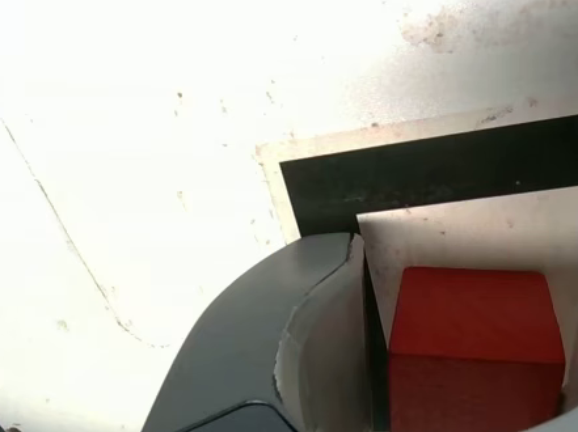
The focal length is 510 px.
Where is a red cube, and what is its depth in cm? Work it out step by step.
Position in the image: (475, 341)
Edges: (389, 353), (562, 353)
Apparent size = 562 - 389 = 173 px
Actual size ≈ 3.9 cm
Depth = focal length * actual size / apparent size = 510 * 3.9 / 173 = 11.5 cm
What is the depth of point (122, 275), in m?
0.17
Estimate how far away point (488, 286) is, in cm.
14.0
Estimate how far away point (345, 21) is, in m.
0.12
